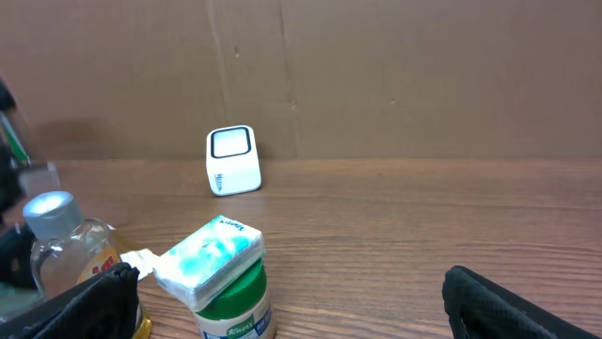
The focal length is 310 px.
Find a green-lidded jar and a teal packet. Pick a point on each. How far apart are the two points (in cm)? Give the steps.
Green-lidded jar: pixel (235, 318), depth ~ 23.4 cm
Teal packet: pixel (205, 262), depth ~ 22.1 cm
Difference in the image plane ~ 5.1 cm
Depth difference = 23.4 - 22.1 = 1.3 cm
Total distance = sqrt(difference in the image plane**2 + depth difference**2) = sqrt(5.1**2 + 1.3**2) = 5.3 cm
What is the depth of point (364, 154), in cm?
62.2
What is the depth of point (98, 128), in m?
0.767
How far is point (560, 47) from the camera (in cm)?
46.7
